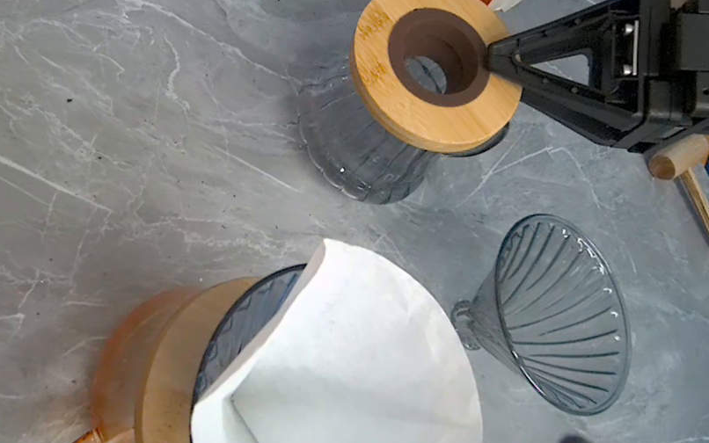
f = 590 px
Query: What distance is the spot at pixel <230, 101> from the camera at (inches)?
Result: 15.3 in
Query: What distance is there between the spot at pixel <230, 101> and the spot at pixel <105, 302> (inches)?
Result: 5.8 in
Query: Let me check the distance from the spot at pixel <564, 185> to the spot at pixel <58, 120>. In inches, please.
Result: 16.9 in
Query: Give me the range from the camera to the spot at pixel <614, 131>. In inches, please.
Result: 13.7 in
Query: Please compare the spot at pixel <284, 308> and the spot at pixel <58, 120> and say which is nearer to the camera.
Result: The spot at pixel <284, 308>
